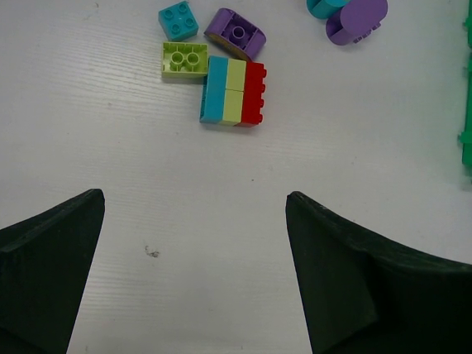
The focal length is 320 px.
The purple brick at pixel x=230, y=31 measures 3.6cm across.
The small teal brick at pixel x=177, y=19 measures 3.4cm across.
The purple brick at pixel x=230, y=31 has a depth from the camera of 34.1cm.
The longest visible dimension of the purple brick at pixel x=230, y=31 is 5.8cm.
